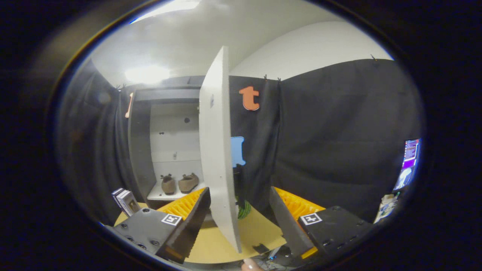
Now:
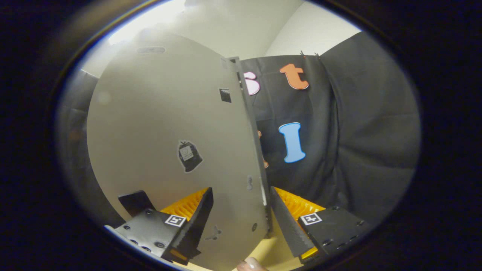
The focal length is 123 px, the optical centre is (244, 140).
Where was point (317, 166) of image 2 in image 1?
[255, 173]
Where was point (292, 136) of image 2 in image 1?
[237, 147]
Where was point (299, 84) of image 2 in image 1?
[251, 105]
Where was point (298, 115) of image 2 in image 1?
[243, 131]
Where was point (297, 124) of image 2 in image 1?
[241, 138]
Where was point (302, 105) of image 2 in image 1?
[249, 123]
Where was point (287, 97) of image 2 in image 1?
[238, 115]
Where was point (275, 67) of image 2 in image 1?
[236, 87]
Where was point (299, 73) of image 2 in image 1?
[254, 96]
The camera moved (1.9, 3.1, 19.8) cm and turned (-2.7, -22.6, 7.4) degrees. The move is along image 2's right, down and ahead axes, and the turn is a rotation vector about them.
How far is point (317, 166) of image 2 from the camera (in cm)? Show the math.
Same point in image 1: (255, 173)
Lens distortion: too large to triangulate
Depth ≈ 74.9 cm
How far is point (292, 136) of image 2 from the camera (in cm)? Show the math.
Same point in image 1: (237, 147)
Lens distortion: small
Corrected for the turn = (237, 147) rotated by (2.7, 22.6, -7.4) degrees = (288, 139)
Disparity in x = 288 - 292 = -4 px, too small to triangulate
Depth ≈ 75.0 cm
